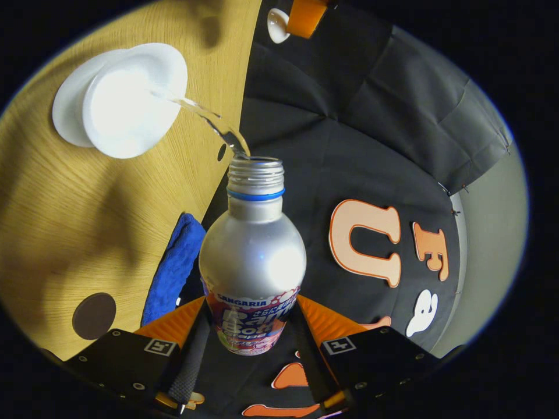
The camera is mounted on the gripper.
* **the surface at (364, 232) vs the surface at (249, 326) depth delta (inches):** 17.3
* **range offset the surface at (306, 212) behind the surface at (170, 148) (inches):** 12.6
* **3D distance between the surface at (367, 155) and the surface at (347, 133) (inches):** 4.7
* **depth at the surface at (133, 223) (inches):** 7.0
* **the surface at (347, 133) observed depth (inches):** 24.6
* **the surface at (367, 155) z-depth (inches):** 24.6
